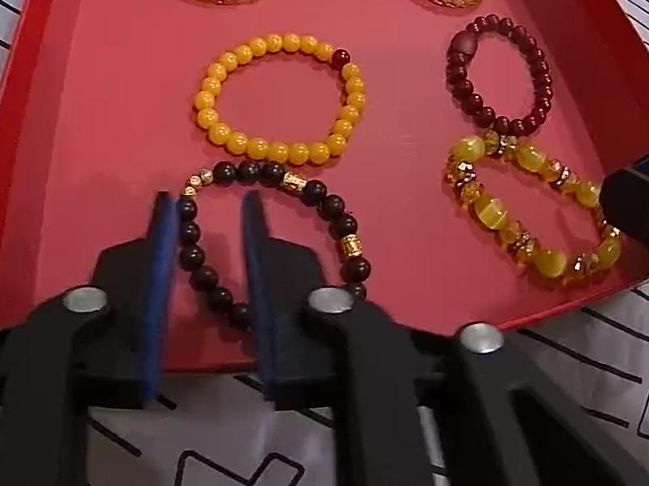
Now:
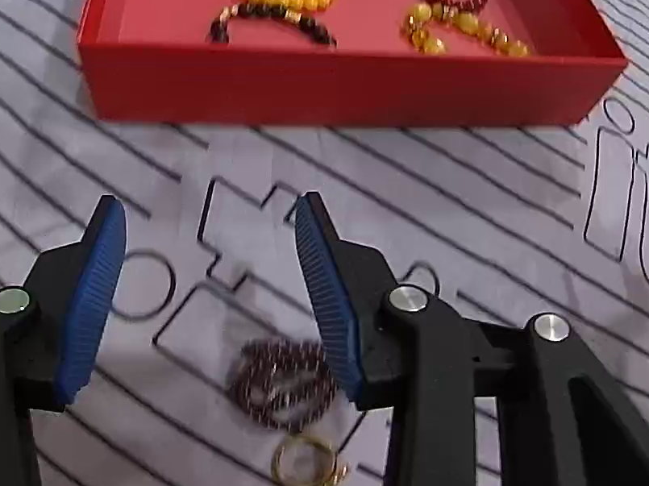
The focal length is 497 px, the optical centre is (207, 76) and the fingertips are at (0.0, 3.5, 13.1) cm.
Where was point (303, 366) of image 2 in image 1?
out of view
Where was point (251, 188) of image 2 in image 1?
[234, 464]
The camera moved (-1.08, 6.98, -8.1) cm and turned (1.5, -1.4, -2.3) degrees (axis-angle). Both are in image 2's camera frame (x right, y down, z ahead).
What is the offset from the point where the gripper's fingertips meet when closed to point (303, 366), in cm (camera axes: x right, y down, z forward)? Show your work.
Match in image 1: out of view, so can't triangulate
Estimated depth ≈ 14.4 cm
Right of the camera ≈ 3.2 cm
Down from the camera ≈ 9.7 cm
From the fingertips = (right, down, depth) - fingertips = (3.2, 9.7, 14.4) - (0.0, 3.5, 13.1) = (3.2, 6.2, 1.3) cm
Would closing now pinch that exact spot? no
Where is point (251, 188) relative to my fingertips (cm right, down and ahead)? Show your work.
Match in image 1: (234, 464)
Lens distortion: too large to triangulate
Estimated depth ≈ 18.8 cm
Right of the camera = (x - centre x) · depth / focal length = (251 - 207) · 18.8 / 497 = 1.7 cm
Down from the camera = (y - centre y) · depth / focal length = (188 - 76) · 18.8 / 497 = 4.2 cm
From the fingertips = (right, down, depth) - fingertips = (1.7, 4.2, 18.8) - (0.0, 3.5, 13.1) = (1.7, 0.7, 5.7) cm
Would closing now pinch that exact spot? no
